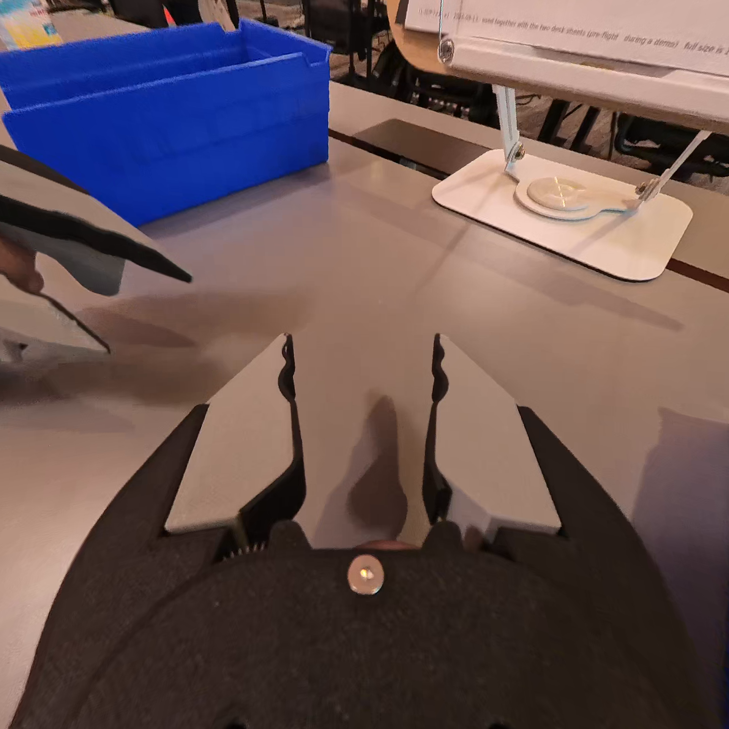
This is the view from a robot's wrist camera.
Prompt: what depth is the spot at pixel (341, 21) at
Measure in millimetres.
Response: 2097

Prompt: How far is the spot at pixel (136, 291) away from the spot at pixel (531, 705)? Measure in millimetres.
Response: 325

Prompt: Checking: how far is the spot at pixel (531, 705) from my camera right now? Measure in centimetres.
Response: 3.8

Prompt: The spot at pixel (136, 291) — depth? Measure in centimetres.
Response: 25.9

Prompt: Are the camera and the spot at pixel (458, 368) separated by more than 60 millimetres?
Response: yes

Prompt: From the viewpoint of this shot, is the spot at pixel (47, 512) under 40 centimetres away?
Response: yes

